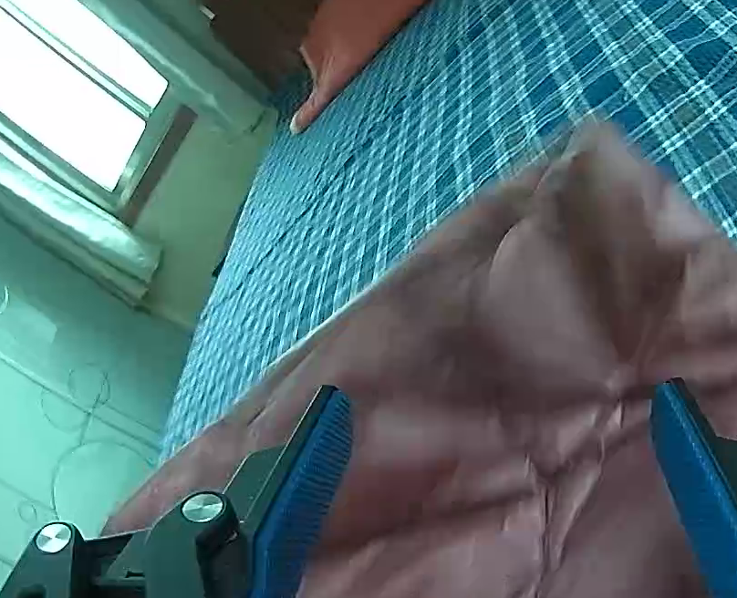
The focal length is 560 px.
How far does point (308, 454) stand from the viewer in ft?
0.329

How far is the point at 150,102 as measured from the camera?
6.482 feet

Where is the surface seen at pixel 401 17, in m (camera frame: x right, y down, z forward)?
(0.046, -0.555, 1.018)

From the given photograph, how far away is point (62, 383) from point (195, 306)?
74.2cm

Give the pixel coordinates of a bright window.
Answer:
(31, 42)

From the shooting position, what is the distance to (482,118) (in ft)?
1.439

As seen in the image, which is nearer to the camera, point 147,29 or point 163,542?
point 163,542

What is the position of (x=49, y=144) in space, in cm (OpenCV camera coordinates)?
(-146.7, -62.7, 215.2)

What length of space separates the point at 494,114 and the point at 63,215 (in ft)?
7.068

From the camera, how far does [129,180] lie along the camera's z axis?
2204 millimetres

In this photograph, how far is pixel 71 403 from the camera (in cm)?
203.5

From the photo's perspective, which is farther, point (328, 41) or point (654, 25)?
point (328, 41)

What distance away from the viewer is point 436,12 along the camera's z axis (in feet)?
2.779

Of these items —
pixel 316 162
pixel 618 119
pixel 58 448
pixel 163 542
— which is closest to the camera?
pixel 163 542

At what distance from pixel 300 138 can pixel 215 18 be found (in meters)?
0.688

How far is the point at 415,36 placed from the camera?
0.867 meters

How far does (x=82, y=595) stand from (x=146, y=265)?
7.690 feet

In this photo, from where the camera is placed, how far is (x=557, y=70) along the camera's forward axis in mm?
371
